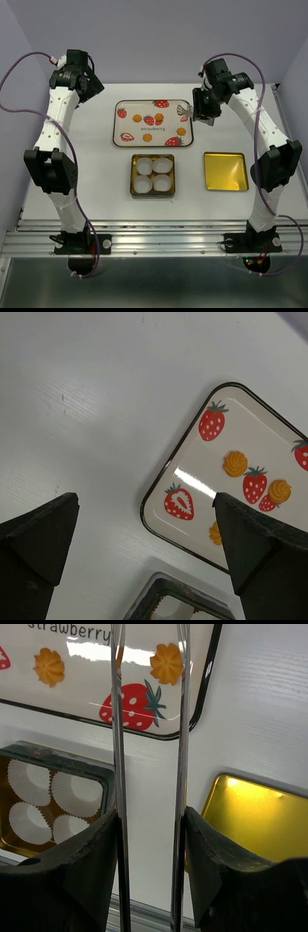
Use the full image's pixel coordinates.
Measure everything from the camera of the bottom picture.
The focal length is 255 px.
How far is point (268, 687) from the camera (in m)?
0.28
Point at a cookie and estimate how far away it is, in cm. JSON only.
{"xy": [167, 663], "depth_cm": 29.2}
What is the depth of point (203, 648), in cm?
27.5
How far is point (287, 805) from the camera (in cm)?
32.7
